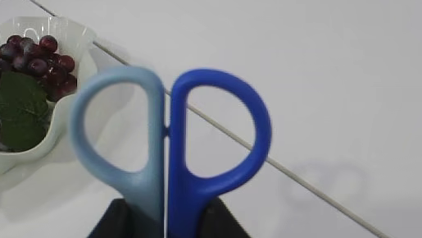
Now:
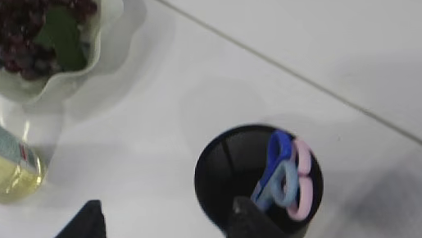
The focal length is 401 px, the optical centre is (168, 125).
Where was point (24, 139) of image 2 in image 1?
out of view
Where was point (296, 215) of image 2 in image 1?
out of view
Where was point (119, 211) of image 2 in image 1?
out of view
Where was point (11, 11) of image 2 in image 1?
out of view
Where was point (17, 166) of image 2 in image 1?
out of view
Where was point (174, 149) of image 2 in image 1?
out of view
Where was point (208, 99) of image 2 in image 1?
hidden
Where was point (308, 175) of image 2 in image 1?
out of view
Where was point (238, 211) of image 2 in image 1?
on the gripper
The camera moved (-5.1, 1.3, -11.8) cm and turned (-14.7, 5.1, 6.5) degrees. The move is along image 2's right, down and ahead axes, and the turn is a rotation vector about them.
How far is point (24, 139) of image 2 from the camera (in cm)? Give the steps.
In image 1: out of view, so can't triangulate
Estimated depth: about 45.1 cm
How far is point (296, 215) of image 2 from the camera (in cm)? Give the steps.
In image 1: out of view, so can't triangulate
Estimated depth: about 24.3 cm
